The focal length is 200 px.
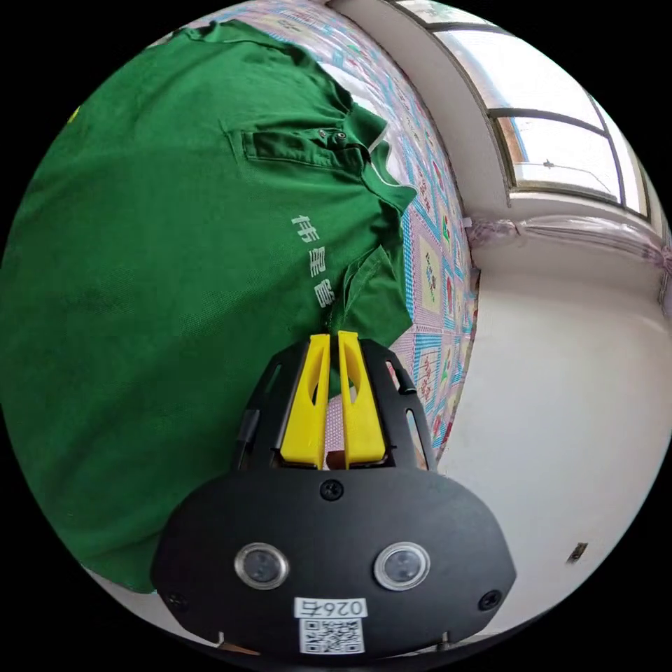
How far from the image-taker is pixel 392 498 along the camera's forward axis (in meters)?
0.042

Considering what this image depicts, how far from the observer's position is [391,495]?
43 millimetres

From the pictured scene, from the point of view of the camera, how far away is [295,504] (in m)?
0.041

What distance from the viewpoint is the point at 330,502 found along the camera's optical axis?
0.137 ft

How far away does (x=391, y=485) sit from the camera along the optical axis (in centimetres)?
4.5

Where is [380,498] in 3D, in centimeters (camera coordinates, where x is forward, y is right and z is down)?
(4.2, 1.1, 4.2)

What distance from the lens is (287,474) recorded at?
0.158ft

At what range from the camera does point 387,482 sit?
46 millimetres

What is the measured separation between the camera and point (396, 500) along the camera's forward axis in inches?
1.62

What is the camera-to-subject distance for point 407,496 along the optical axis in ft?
0.137
